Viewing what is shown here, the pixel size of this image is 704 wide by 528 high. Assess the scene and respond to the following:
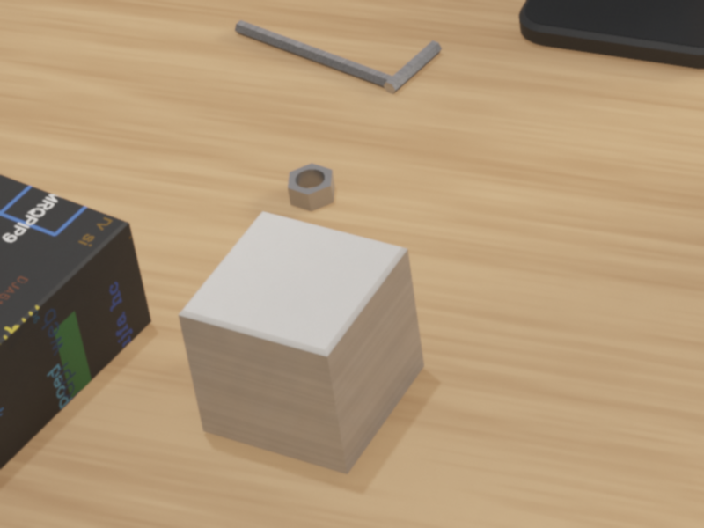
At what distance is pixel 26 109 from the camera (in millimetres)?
873

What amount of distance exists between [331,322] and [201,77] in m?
0.18

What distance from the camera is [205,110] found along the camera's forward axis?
86.1 centimetres

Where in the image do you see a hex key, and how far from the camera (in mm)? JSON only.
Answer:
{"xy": [340, 62], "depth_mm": 865}

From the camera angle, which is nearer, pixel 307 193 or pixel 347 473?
pixel 347 473

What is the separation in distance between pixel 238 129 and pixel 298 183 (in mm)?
39

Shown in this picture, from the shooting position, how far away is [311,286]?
72.3 centimetres

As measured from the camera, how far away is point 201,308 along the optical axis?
0.72 meters

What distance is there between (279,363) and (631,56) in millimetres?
194

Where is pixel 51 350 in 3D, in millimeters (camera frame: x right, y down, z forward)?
(-81, 23, 752)

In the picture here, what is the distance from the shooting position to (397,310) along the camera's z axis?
0.73 metres

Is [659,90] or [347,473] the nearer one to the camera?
[347,473]

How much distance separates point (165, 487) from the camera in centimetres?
73.7

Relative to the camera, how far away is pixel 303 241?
73.8cm

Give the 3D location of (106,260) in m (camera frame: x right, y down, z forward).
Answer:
(-0.067, -0.001, 0.760)

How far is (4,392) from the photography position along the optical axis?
74.0cm

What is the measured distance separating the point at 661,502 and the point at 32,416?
172 millimetres

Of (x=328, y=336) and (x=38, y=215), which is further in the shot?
(x=38, y=215)
